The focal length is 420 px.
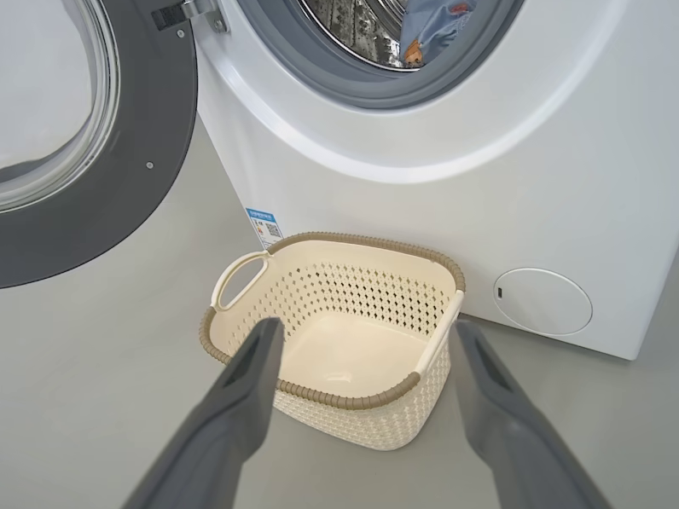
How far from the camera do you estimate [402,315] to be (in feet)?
1.796

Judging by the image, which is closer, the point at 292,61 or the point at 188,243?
the point at 292,61

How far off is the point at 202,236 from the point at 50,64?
525 millimetres

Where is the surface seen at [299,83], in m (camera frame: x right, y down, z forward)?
(-0.044, -0.189, 0.468)

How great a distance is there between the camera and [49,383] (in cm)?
67.3

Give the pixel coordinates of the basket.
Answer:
(336, 396)

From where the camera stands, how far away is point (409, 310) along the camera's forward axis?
535 mm

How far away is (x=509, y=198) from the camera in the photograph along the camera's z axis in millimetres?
382

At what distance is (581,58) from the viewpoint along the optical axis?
0.290 meters

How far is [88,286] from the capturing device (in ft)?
2.835

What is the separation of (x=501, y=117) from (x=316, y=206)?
270 millimetres

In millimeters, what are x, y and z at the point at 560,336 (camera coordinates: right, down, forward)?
(243, 90, 452)

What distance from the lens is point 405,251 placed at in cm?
49.2

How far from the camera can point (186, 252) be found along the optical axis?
854 mm

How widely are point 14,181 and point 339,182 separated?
1.066 ft

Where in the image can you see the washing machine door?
(147, 169)

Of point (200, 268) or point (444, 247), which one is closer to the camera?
point (444, 247)

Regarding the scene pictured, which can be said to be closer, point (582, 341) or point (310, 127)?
point (582, 341)

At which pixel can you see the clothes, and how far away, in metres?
(443, 8), 0.424 metres

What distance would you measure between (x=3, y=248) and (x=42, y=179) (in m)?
0.083
